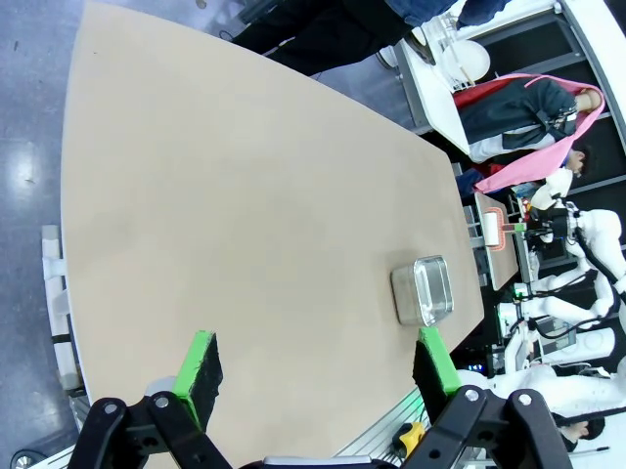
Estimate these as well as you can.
How far away does pixel x=291, y=420 sit from the point where this was shot?
A. 18.4 centimeters B. 38.9 centimeters C. 82.4 centimeters
Answer: B
How far away does pixel x=195, y=201 sit from the point where this was shot?
A. 71.2 centimeters B. 276.7 centimeters C. 140.4 centimeters D. 36.1 centimeters
Answer: D
How far away does pixel x=123, y=378 sit from the point where this was shot?
A. 25.9 centimeters B. 14.3 centimeters C. 7.9 centimeters D. 4.3 centimeters
Answer: A
How far away does pixel x=258, y=280 sit from the point where this was shot?
A. 40.5 centimeters B. 59.6 centimeters
Answer: A
How far away does pixel x=414, y=274 sit from the point where this was shot?
A. 41.1 centimeters B. 60.3 centimeters
Answer: B
How far away does pixel x=537, y=143 sit from the point where this was shot?
A. 112.3 centimeters B. 75.6 centimeters C. 247.9 centimeters D. 166.9 centimeters
Answer: D
Checking: how far is pixel x=29, y=386 from my camera right now?
A. 37.1 centimeters B. 76.1 centimeters
Answer: B
Find the distance between pixel x=195, y=201 and pixel x=537, y=143.
A. 96.9 centimeters B. 197.4 centimeters
Answer: B
